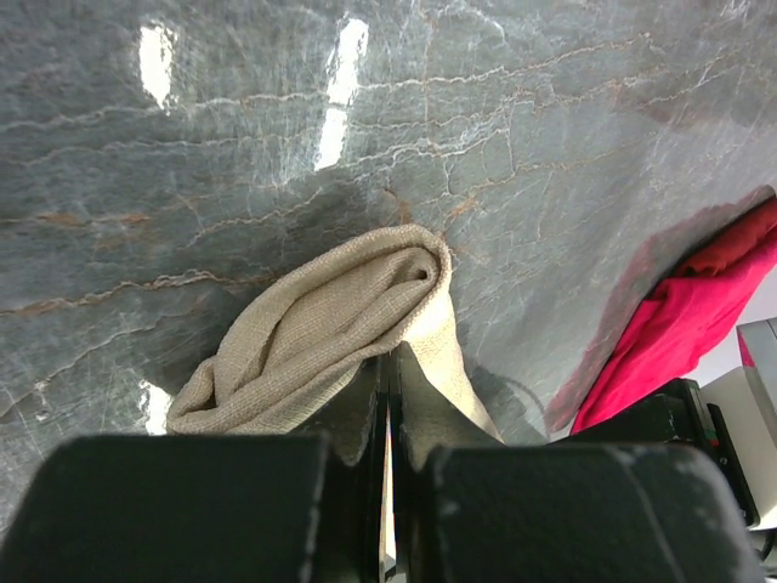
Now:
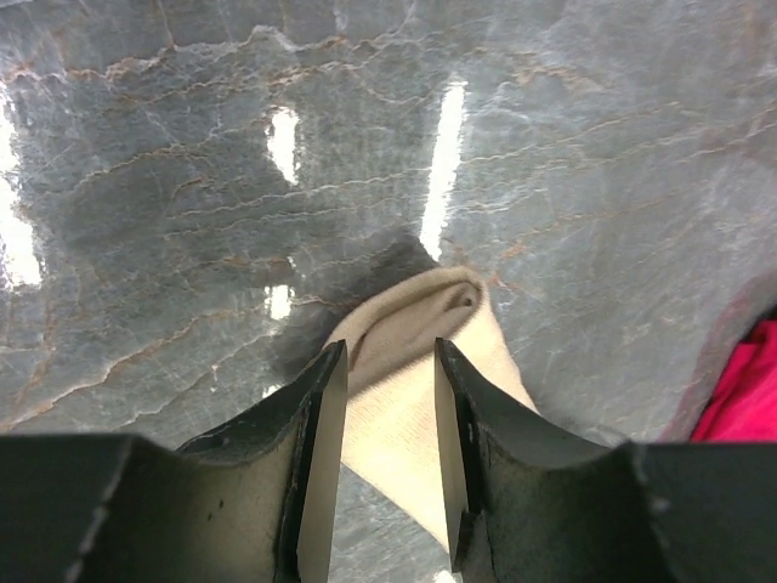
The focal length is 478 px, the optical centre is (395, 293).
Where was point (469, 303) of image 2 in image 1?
[423, 275]
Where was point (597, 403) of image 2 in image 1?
[522, 370]
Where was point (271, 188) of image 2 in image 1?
[120, 95]
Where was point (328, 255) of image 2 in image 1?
[223, 211]
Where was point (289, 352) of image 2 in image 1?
[168, 352]
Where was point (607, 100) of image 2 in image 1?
[587, 18]
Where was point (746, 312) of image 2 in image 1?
[654, 271]
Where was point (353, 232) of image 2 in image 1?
[262, 177]
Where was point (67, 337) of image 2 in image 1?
out of view
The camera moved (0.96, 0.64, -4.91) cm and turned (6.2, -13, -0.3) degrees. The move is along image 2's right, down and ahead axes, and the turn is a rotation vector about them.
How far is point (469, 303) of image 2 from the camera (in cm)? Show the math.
In image 1: (423, 275)
Lens distortion: small
Corrected for the turn = (423, 275) rotated by (-6.2, 13, 0.3) degrees = (535, 328)
Parallax in x = 535 - 469 = 66 px
Pixels from centre = 535 - 395 = 140 px
Depth = (focal length * move right - pixels from centre * move ahead) / parallax = (478 * 0.96 - 140 * (-4.91)) / 66 = (458.88 - (-687.4)) / 66 = 1146.28 / 66 = 17.4 cm
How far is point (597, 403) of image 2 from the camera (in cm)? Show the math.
In image 1: (522, 370)
Lens distortion: small
Corrected for the turn = (522, 370) rotated by (-6.2, 13, 0.3) degrees = (652, 436)
Parallax in x = 652 - 597 = 55 px
Pixels from centre = 652 - 395 = 257 px
Depth = (focal length * move right - pixels from centre * move ahead) / parallax = (478 * 0.96 - 257 * (-4.91)) / 55 = (458.88 - (-1261.87)) / 55 = 1720.75 / 55 = 31.3 cm
